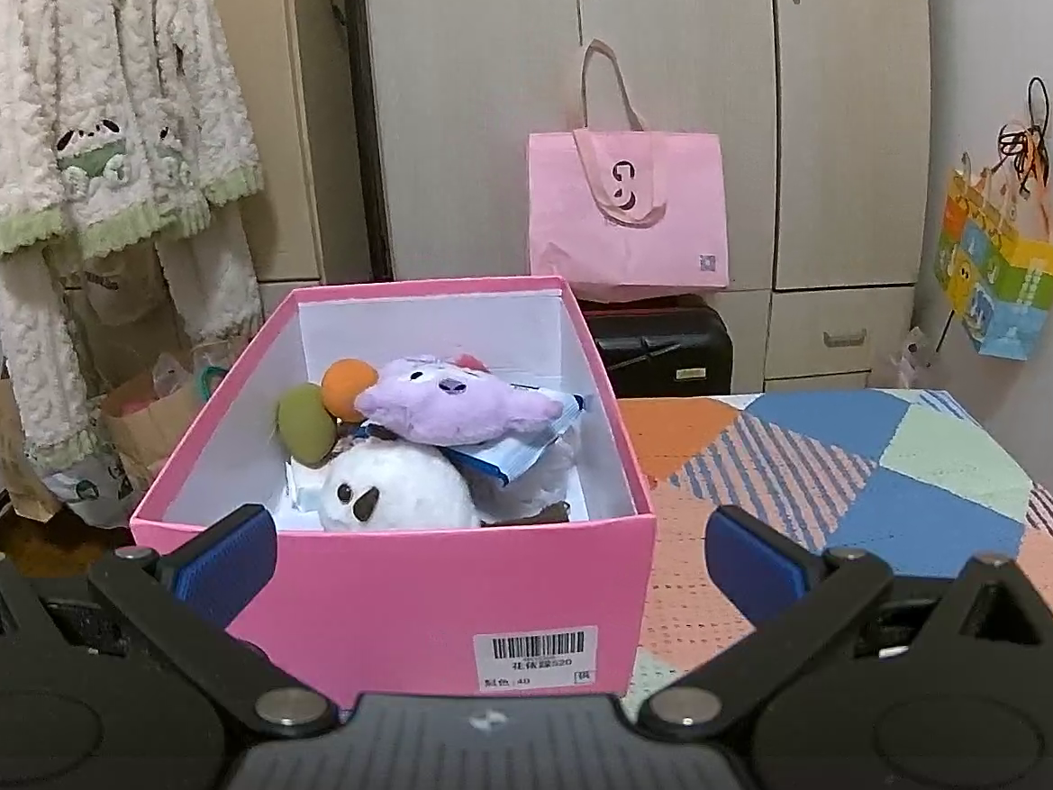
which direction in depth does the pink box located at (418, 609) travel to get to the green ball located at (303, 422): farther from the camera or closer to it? Farther.
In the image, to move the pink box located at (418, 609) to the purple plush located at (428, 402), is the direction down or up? Up.
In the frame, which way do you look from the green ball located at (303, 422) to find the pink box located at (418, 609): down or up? Down.
